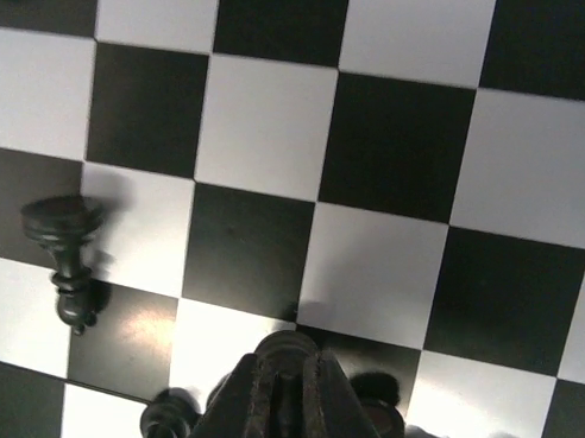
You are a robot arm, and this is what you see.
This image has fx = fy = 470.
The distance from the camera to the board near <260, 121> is 11 cm.
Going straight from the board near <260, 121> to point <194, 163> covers 2 cm.
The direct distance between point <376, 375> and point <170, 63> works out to 9 cm.
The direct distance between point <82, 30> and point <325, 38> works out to 6 cm.
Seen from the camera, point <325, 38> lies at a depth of 11 cm.
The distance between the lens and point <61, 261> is 11 cm.
